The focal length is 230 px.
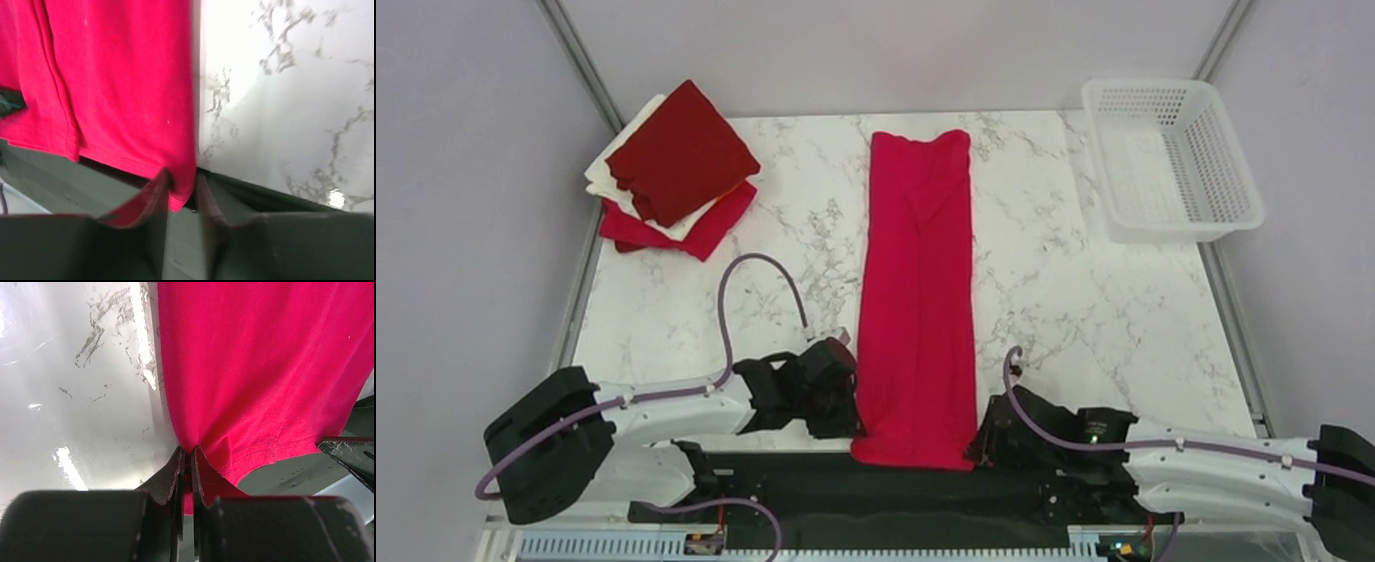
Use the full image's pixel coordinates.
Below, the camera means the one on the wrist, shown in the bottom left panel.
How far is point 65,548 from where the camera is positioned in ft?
0.096

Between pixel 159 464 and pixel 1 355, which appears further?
pixel 159 464

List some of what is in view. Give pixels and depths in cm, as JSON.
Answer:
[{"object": "cloth", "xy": [257, 369], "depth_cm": 13.9}]

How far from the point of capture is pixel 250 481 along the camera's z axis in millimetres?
217

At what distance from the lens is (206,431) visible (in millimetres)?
143

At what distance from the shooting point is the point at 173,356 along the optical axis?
0.109 meters

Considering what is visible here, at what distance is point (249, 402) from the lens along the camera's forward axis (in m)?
0.146

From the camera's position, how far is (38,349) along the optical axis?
8.6 centimetres

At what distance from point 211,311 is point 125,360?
4.6cm

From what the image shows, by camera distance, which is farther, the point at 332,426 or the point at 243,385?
the point at 332,426

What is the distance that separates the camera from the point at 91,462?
125 millimetres

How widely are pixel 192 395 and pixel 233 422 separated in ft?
0.127

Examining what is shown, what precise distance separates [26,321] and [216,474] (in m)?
0.090

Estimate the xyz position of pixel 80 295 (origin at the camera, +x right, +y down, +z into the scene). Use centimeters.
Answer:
(-4.0, -4.7, 8.3)

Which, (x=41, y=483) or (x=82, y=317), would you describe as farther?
(x=41, y=483)

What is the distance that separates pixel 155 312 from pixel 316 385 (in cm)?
13.9

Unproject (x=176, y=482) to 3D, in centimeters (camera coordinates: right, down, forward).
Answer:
(-0.5, 2.3, 8.8)

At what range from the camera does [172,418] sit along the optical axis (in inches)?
5.15
